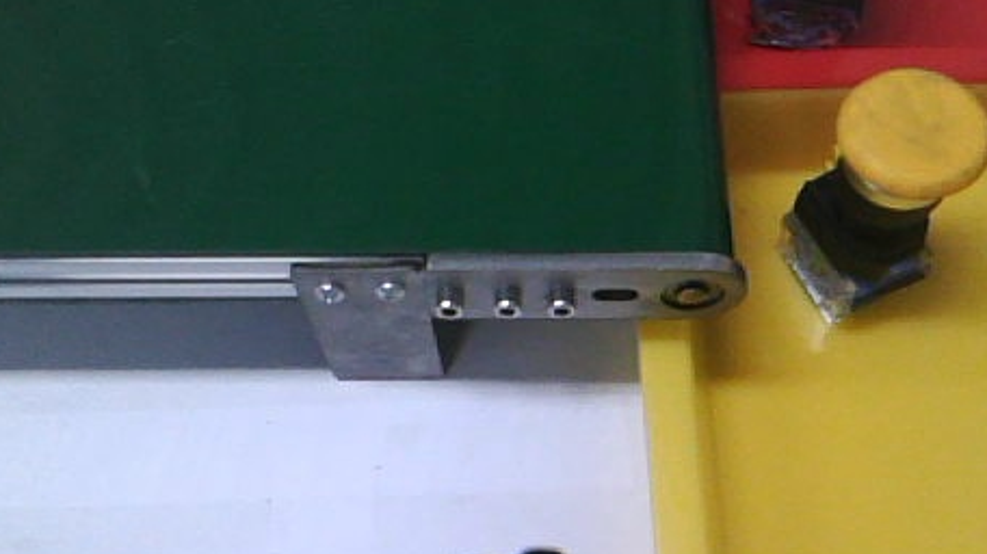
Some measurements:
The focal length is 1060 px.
(1) A hand reaching in from which edge of the photo is more likely to knock the yellow tray at (929, 503), left or right?
Solution: right
(2) Is it true that the yellow button at (910, 126) is anywhere but the right half of the image?
Solution: no
